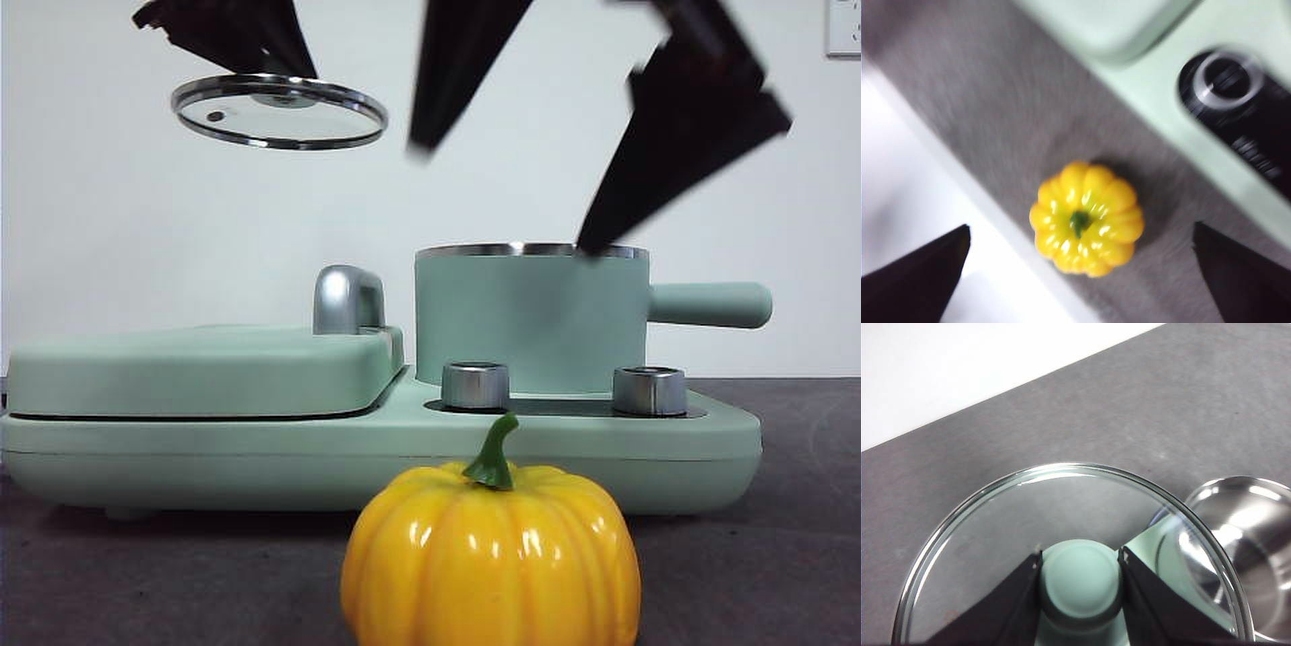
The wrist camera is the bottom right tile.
Prompt: As seen in the photo, which lies farther from the camera: the lid at (995, 545) or the spot at (1181, 421)?
Response: the spot at (1181, 421)

Prompt: Out of the spot at (1073, 543) and the small steamer at (1254, 545), which one is the farther away?
Response: the small steamer at (1254, 545)

Prompt: Which is the far one, the spot at (871, 532) or the spot at (943, 465)?
Response: the spot at (943, 465)

Prompt: Camera-to-spot at (1035, 485) range?
Response: approx. 16.9 cm

Prompt: Compute the depth of the spot at (937, 373) in camera coordinates.
Response: approx. 45.7 cm

Prompt: Less than 80 cm from the camera: is that where the spot at (914, 410) is? Return a boolean.
Response: true

Prompt: The spot at (1073, 543) and the small steamer at (1254, 545): distance?
Response: approx. 32.1 cm

